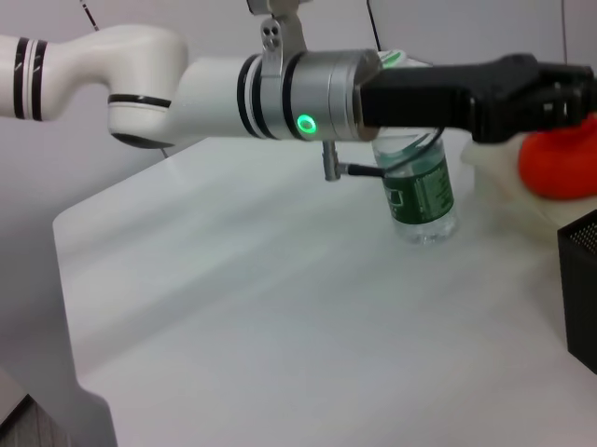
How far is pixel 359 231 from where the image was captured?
1.906ft

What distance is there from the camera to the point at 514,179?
54.2cm

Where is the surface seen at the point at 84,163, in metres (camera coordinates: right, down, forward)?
(-0.331, -0.092, 0.854)

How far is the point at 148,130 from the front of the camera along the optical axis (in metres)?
0.408

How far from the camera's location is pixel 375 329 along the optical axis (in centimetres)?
46.8

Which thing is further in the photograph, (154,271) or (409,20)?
(409,20)

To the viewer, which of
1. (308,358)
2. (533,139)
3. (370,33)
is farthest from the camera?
(370,33)

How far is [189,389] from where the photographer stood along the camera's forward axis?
1.578 ft

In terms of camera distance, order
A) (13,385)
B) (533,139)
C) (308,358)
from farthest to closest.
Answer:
(13,385)
(533,139)
(308,358)

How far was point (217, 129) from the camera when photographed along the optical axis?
398mm

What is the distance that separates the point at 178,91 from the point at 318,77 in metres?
0.108

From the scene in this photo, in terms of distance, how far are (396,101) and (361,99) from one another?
0.022 meters

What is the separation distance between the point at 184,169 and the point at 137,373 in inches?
15.26

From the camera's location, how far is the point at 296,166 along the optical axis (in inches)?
28.98

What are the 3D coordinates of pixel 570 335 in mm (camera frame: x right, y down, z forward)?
(178, 75, 382)

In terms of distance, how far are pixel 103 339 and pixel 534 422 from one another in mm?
408

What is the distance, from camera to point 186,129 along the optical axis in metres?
0.407

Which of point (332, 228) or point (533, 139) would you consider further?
point (332, 228)

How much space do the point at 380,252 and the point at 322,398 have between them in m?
0.165

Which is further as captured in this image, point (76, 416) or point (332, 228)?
point (76, 416)

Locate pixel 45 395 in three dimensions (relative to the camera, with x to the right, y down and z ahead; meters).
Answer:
(-0.457, 0.301, 1.006)

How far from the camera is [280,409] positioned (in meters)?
0.434

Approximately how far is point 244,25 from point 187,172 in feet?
0.798
